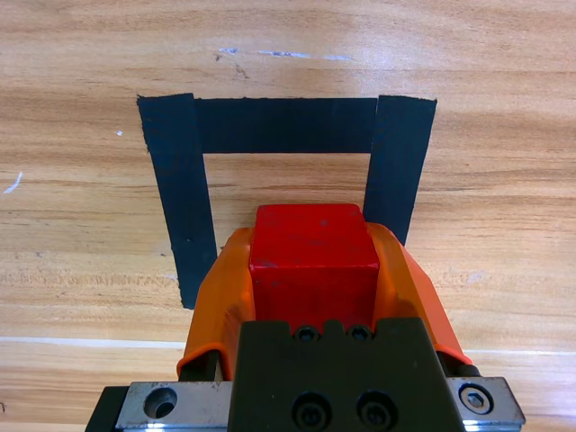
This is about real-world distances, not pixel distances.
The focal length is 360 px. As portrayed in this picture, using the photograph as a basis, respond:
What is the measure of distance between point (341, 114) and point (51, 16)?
9.7cm

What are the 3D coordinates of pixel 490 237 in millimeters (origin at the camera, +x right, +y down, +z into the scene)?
(85, 8, 148)

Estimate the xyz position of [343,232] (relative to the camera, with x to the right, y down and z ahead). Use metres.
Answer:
(0.019, 0.005, 0.121)

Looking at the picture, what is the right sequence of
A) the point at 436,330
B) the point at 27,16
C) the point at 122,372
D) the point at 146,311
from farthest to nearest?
the point at 122,372, the point at 146,311, the point at 27,16, the point at 436,330

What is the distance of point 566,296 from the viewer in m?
0.17

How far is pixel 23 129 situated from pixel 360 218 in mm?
128

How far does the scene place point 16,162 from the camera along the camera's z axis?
0.448 feet

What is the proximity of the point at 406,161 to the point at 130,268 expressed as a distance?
13.0cm

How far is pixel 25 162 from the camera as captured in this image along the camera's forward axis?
136 mm

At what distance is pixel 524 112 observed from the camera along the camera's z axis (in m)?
0.12

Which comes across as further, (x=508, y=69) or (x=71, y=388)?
(x=71, y=388)

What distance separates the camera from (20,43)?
0.11 meters

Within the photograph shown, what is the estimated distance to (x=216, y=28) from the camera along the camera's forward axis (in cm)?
10.9

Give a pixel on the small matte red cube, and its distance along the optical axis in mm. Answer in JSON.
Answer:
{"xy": [312, 251], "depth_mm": 113}

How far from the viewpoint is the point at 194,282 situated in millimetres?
167

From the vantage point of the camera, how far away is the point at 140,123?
0.416ft

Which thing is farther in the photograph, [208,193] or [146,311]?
[146,311]

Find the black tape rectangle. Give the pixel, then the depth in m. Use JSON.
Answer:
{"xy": [284, 126], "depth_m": 0.126}

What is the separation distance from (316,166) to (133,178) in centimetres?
7.2
